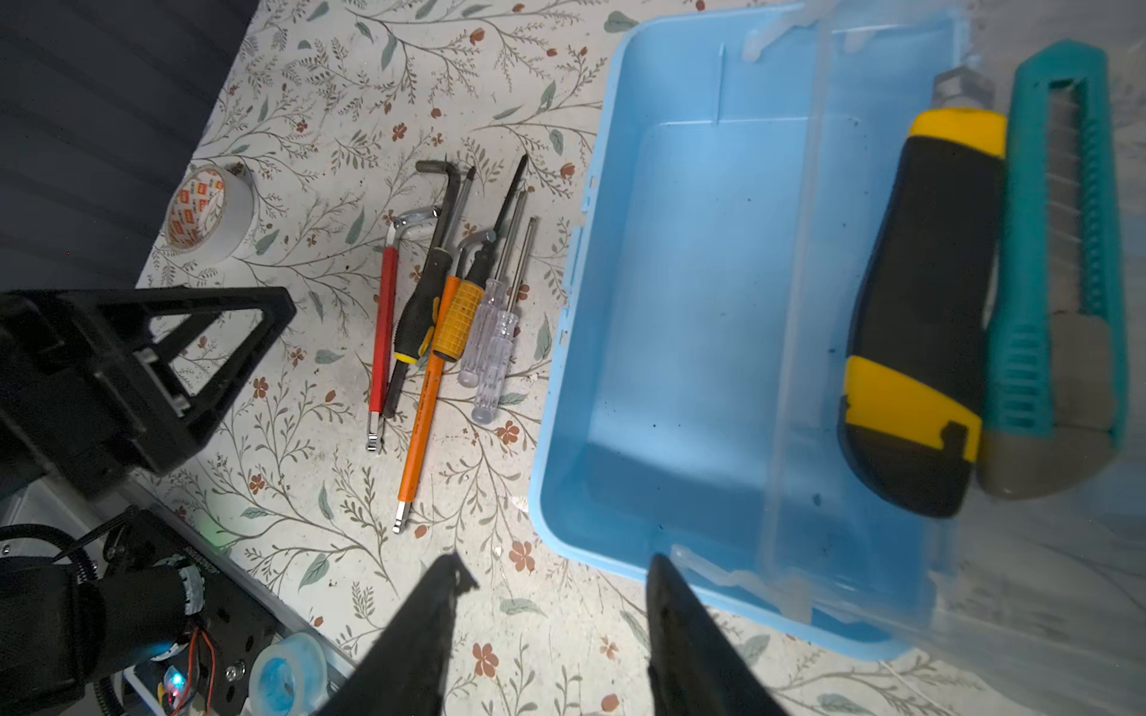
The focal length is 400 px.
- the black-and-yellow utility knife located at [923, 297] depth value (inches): 5.6
